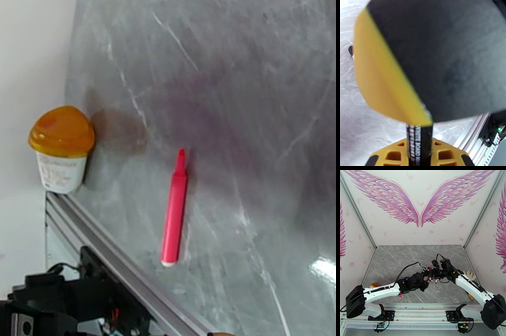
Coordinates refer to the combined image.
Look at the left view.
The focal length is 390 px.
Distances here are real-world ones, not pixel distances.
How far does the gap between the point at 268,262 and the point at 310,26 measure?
0.605ft

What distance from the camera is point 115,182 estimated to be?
51.0 centimetres

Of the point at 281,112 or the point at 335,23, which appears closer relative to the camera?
the point at 335,23

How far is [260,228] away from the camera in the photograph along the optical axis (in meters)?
0.303

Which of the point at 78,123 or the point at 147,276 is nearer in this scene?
the point at 147,276

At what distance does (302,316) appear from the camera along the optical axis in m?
0.267

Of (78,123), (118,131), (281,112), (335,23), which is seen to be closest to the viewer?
(335,23)

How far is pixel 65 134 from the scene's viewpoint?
20.26 inches

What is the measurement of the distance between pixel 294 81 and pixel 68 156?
33.9 centimetres

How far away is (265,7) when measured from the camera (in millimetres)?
284

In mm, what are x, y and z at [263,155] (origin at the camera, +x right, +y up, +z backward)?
(75, 10, -297)

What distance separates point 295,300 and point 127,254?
0.874 feet

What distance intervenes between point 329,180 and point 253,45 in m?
0.127

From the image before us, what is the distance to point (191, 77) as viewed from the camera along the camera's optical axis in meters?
0.367

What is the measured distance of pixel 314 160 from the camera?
0.257m

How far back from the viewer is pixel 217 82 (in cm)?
33.7

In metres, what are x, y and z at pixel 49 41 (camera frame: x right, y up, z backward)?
(-0.225, 0.235, -0.674)

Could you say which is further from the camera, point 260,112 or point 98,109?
point 98,109

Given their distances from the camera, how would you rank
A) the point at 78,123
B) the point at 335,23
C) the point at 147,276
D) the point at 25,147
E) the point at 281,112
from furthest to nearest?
1. the point at 25,147
2. the point at 78,123
3. the point at 147,276
4. the point at 281,112
5. the point at 335,23

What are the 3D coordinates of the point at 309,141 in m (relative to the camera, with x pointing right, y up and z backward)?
(0.099, 0.018, -0.260)

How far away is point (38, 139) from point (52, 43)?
265 millimetres

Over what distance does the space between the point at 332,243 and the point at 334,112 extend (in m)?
0.090

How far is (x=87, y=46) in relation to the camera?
1.901 ft
